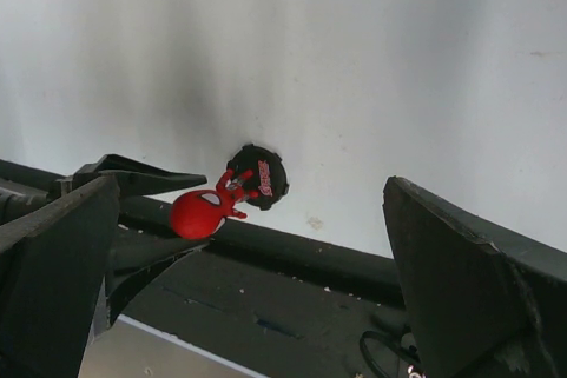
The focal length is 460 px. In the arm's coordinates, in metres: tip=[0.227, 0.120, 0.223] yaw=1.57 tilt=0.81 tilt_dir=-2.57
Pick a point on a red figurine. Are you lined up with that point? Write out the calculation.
Red figurine: at (199, 213)
Going straight down, the gripper lands at: (402, 92)
Offset right in the picture: about -0.116 m
Offset up in the picture: about -0.083 m
Picture right, in the arm's axes = (cos(yaw), sin(yaw)) = (cos(1.57), sin(1.57)) = (0.001, 1.000)
Picture up, in the arm's axes = (-sin(yaw), cos(yaw)) = (-1.000, 0.001)
Move = offset right * picture right + offset up * picture up = -0.116 * (0.001, 1.000) + (-0.083) * (-1.000, 0.001) = (0.083, -0.116) m
Target = tip + move = (0.227, 0.120) + (0.083, -0.116) = (0.310, 0.004) m
Length of the move = sqrt(0.083^2 + (-0.116)^2) = 0.143 m
Lined up (within 0.02 m)? 0.143 >= 0.02, so no
